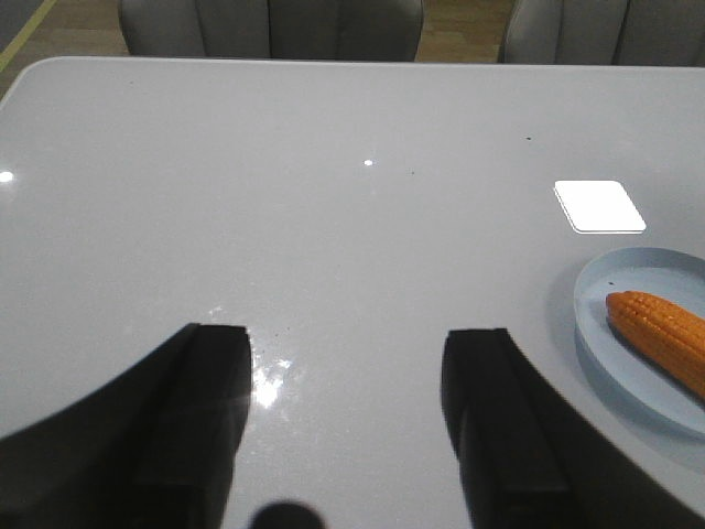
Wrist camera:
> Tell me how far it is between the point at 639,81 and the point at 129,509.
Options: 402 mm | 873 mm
873 mm
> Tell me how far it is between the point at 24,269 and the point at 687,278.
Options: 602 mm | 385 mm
602 mm
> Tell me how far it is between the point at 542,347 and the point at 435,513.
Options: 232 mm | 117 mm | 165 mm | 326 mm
165 mm
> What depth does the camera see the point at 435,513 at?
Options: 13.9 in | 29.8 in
13.9 in
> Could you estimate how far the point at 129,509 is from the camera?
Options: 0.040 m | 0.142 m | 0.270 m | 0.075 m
0.075 m
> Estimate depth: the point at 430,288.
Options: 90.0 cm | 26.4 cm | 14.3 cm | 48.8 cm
48.8 cm
